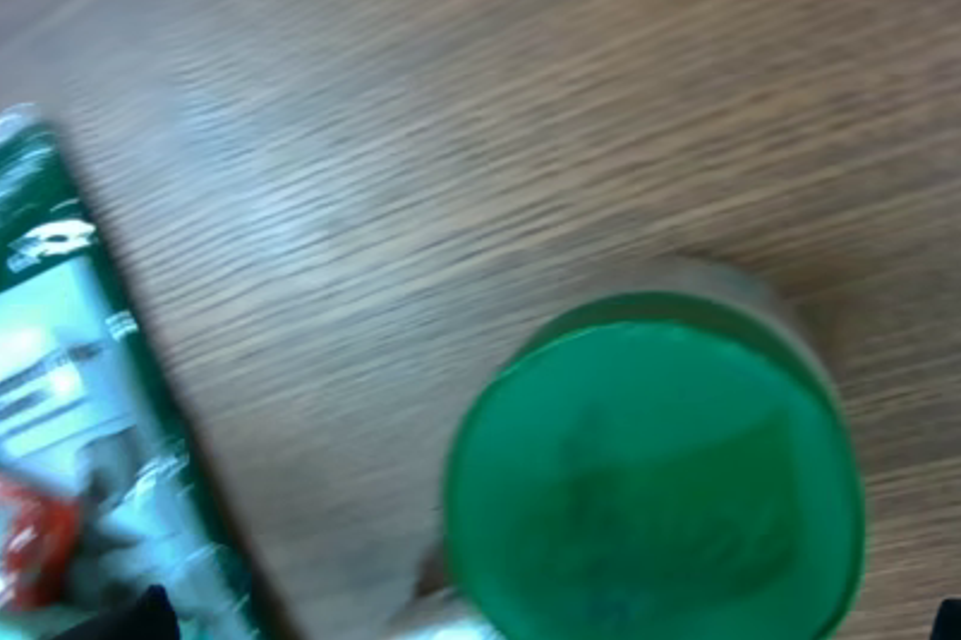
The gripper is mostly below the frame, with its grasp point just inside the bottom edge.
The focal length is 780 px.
What is the ribbed green lid near x=657, y=487's position relative to the fingertips, in the tool frame (centimetres)? 1.6 centimeters right, 0.4 centimeters up and 2.6 centimeters forward
